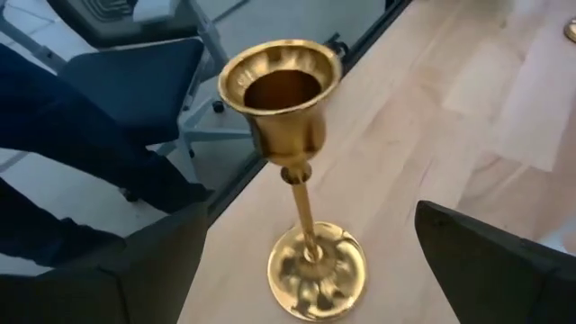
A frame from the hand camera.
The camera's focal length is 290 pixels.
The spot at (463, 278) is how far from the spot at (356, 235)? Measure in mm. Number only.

130

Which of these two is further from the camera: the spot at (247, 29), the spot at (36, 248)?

spot at (247, 29)

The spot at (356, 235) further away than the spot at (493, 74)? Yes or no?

no

